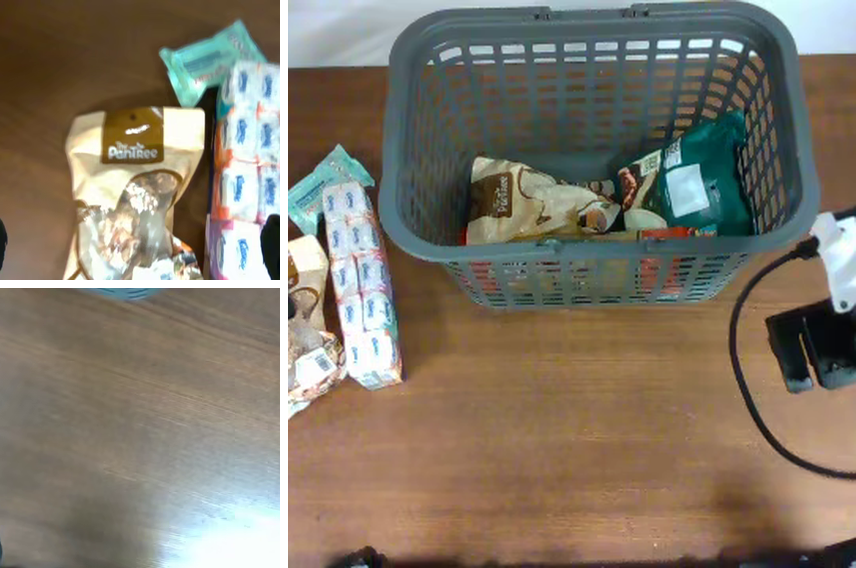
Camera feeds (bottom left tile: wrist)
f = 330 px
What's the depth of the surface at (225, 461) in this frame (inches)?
The depth is 14.6 in.
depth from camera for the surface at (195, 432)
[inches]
Close to 14.5 in.
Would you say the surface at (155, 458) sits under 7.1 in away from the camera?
no
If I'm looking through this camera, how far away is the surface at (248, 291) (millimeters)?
It's roughly 350 mm from the lens.
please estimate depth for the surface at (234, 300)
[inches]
Roughly 13.9 in from the viewpoint.
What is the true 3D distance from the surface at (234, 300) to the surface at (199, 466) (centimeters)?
roughly 18.8 cm
